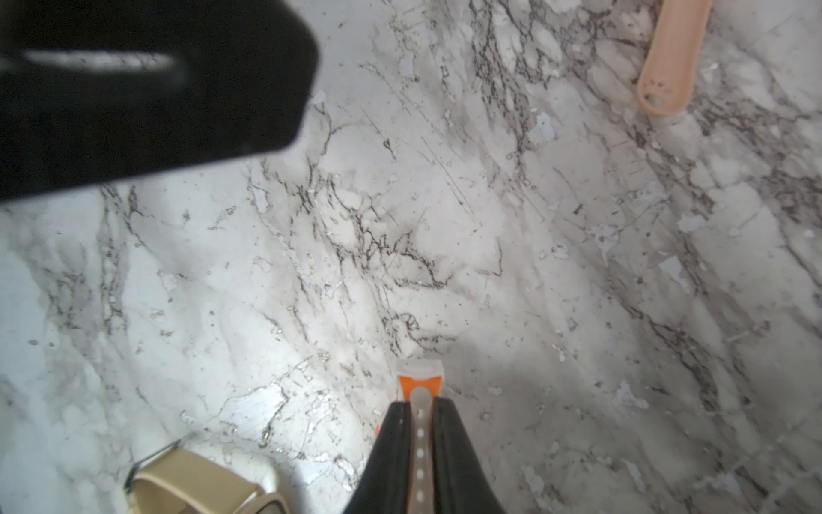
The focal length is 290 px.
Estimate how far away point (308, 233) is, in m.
0.144
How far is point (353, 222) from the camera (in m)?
0.144
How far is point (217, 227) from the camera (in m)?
0.147
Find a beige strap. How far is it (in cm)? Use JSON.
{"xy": [200, 484], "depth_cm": 11.1}
